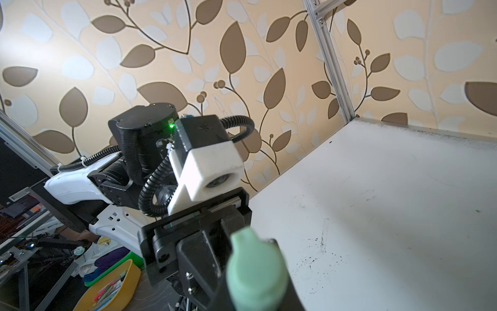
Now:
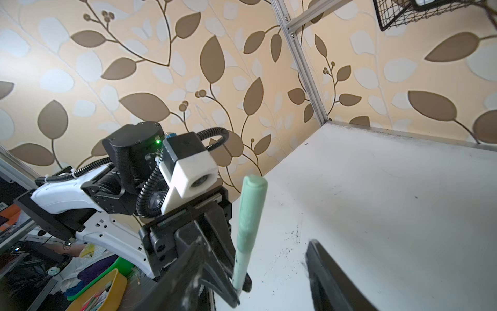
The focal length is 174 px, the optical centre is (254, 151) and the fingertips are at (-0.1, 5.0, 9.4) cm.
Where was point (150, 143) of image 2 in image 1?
[162, 127]
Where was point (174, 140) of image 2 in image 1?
[190, 122]
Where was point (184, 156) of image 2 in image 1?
[201, 145]
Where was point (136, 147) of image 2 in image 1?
[146, 130]
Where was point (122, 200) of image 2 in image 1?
[130, 192]
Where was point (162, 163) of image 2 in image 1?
[173, 151]
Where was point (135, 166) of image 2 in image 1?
[144, 154]
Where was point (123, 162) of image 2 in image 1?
[130, 148]
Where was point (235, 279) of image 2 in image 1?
out of view
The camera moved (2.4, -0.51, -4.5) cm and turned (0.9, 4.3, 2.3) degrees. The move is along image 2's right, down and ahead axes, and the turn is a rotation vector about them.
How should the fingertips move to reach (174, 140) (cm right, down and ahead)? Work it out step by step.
Same point in image 1: (190, 122)
Lens distortion: small
With the camera's turn undone = (190, 122) rotated by (-0.9, -4.3, -2.3) degrees = (174, 127)
Disparity in y = 127 - 140 = -13 px
Pixels from centre = 127 - 151 = -24 px
Depth = (focal length * move down - pixels from centre * move ahead) / disparity = (174 * (-0.51) - (-24) * (-4.5)) / (-13) = (-88.74 - 108) / (-13) = -196.74 / (-13) = 15.1 cm
Right of the camera = (x - centre x) * depth / focal length = (174 - 254) * 15.1 / 174 = -6.9 cm
Down from the camera = (y - centre y) * depth / focal length = (140 - 151) * 15.1 / 174 = -1.0 cm
Offset = (right, down, depth) - fingertips = (-6.9, -1.0, 15.1) - (-0.1, 5.0, 9.4) = (-6.8, -6.0, 5.7) cm
Is that point where the fingertips would close? no
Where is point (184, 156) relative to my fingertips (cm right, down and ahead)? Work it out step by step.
Same point in image 1: (201, 145)
Lens distortion: small
With the camera's turn undone = (201, 145) rotated by (-0.9, -4.3, -2.3) degrees = (186, 150)
Disparity in y = 150 - 156 = -6 px, too small to triangulate
Estimated depth ~ 14.4 cm
Right of the camera = (x - centre x) * depth / focal length = (184 - 254) * 14.4 / 174 = -5.8 cm
Down from the camera = (y - centre y) * depth / focal length = (156 - 151) * 14.4 / 174 = 0.4 cm
Offset = (right, down, depth) - fingertips = (-5.8, 0.4, 14.4) - (-0.1, 5.0, 9.4) = (-5.7, -4.6, 5.0) cm
Is that point where the fingertips would close? no
